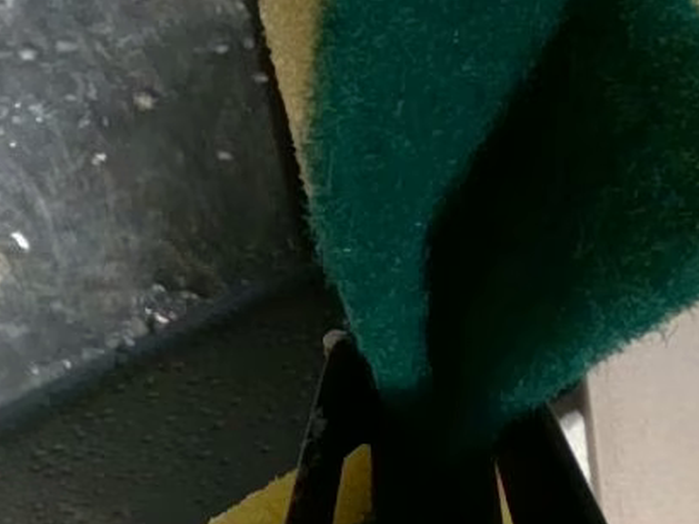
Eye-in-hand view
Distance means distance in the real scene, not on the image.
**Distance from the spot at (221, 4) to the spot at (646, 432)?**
About 280 millimeters apart.

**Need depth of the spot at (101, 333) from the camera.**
It's 512 millimeters away.

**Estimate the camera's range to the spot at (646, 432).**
Approximately 403 millimeters.

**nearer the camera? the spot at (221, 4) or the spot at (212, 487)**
Should be the spot at (212, 487).

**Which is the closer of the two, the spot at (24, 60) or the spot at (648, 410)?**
Going with the spot at (648, 410).

